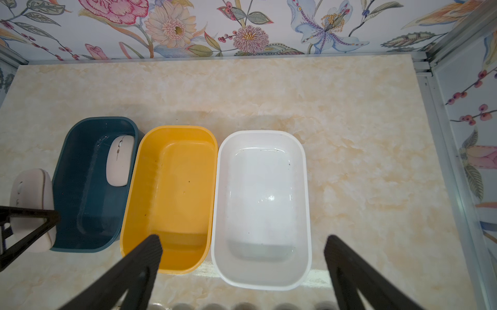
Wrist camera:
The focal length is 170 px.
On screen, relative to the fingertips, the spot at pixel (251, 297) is lower.
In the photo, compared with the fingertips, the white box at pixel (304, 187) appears higher.
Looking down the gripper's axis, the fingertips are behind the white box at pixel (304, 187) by 0.186 meters.
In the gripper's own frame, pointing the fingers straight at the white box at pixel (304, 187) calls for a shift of 0.108 meters right and 0.107 meters down.
